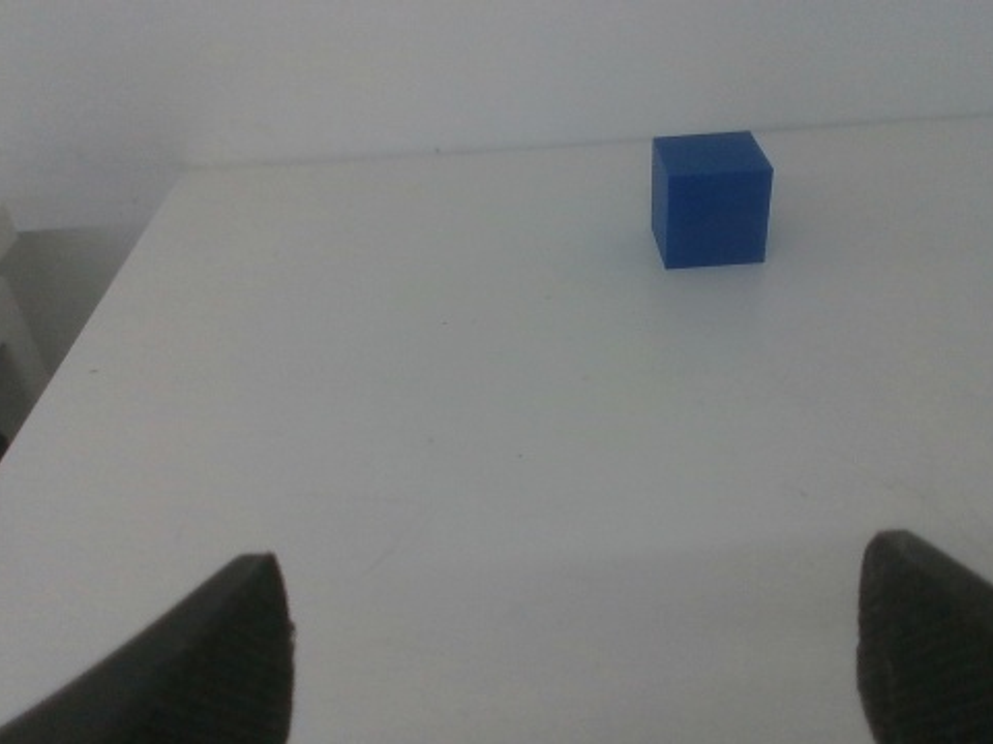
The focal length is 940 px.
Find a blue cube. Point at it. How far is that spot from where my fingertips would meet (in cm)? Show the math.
Where the fingertips would meet: at (582, 615), depth ~ 11.9 cm
Blue cube: at (712, 201), depth ~ 44.4 cm
Forward = object depth - fingertip depth = 44.4 - 11.9 = 32.5 cm
Right of the fingertips ~ 7.2 cm
Down from the fingertips ~ -11.2 cm
Straight-line distance = sqrt(forward**2 + right**2 + down**2) = sqrt(32.5**2 + 7.2**2 + (-11.2)**2) = 35.1 cm
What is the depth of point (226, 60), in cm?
56.9
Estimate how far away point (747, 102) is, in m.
0.604
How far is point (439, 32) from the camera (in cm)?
56.8
